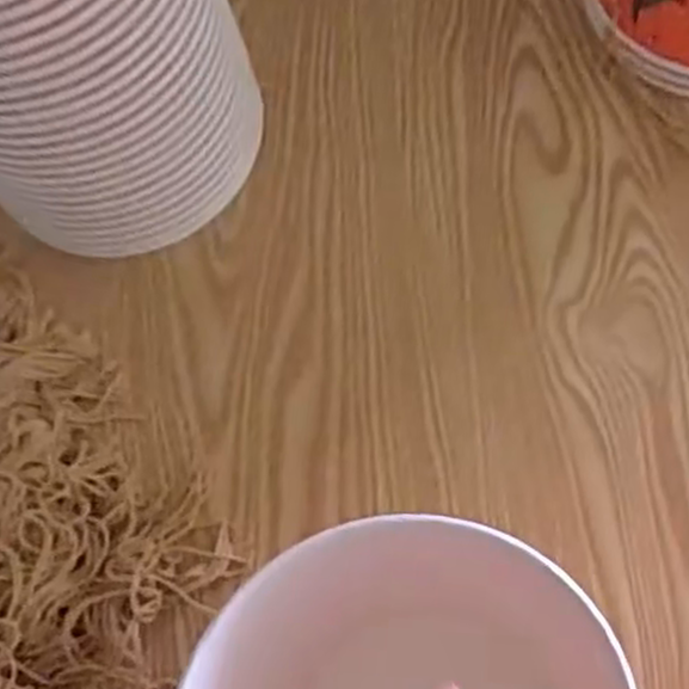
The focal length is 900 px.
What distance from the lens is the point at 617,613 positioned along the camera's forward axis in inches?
16.54

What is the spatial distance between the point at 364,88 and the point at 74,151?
17.3 cm

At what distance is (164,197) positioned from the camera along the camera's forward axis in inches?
20.84

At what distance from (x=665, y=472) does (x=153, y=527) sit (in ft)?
0.86

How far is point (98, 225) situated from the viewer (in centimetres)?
52.7

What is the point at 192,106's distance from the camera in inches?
20.24

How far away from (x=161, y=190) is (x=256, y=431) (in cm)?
14.2

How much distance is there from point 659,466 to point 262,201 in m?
0.27

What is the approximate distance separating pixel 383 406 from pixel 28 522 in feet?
0.60

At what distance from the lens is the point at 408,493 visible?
0.46m

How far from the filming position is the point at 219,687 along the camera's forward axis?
1.039 feet

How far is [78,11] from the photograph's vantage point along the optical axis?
0.47 metres

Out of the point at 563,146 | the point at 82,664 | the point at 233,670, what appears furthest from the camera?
the point at 563,146

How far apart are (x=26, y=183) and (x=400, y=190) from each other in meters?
0.20

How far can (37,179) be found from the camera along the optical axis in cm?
50.3

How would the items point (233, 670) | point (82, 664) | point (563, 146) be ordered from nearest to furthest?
point (233, 670)
point (82, 664)
point (563, 146)

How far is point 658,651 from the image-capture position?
16.10 inches

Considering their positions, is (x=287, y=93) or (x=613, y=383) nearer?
(x=613, y=383)

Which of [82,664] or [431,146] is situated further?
[431,146]

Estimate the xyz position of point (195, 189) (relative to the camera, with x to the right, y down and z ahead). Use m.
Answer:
(-0.079, -0.082, 0.534)

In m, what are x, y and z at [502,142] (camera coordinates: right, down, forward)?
(0.093, -0.114, 0.541)

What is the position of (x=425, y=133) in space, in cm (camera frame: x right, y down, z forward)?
(5.0, -12.0, 55.1)
